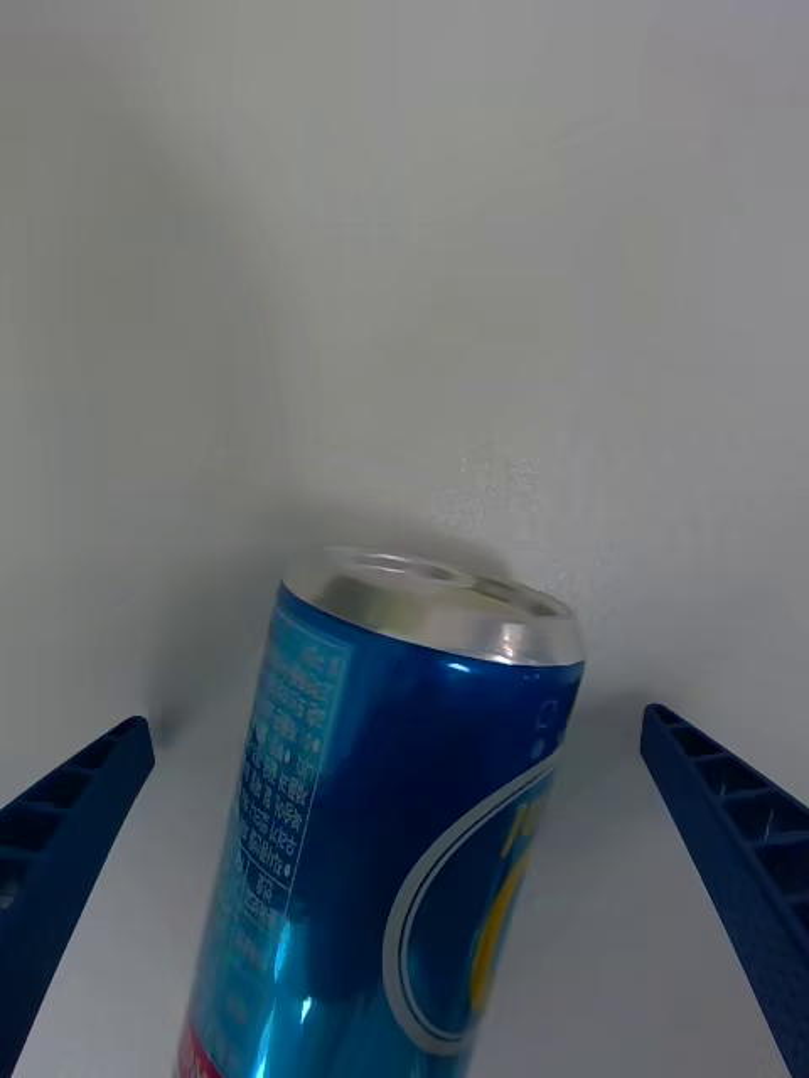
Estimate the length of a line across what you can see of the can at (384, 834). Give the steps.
True size ≈ 4.8 cm
Edge pixels: (233, 802), (527, 866)
Size in the image = √((527 − 233)² + (866 − 802)²) = 301 px
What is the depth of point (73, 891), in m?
0.102
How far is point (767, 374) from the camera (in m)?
0.132
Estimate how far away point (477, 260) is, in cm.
13.4
